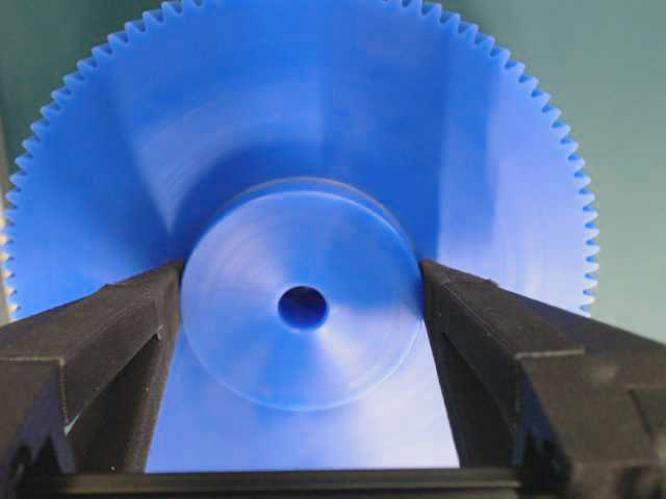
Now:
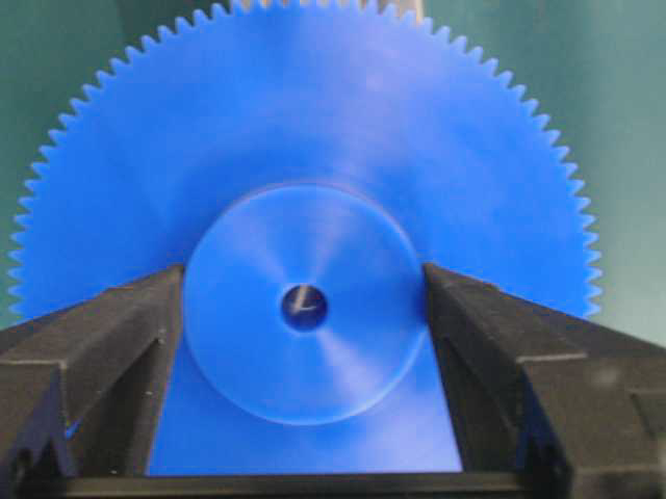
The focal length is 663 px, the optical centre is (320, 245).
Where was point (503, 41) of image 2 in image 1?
out of view
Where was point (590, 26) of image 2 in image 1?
out of view
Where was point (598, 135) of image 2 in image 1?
out of view
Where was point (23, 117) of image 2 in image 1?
out of view
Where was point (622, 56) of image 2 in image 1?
out of view
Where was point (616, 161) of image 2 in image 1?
out of view
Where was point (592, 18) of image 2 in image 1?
out of view
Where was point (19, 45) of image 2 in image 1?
out of view
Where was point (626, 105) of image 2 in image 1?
out of view
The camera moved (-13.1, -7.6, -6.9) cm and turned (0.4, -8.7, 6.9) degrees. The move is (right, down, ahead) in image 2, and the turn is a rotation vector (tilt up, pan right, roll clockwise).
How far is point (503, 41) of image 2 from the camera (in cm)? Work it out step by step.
Match in image 1: out of view, so can't triangulate
Depth ≈ 24.0 cm
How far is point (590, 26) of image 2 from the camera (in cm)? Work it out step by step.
Match in image 1: out of view, so can't triangulate
Depth ≈ 23.6 cm
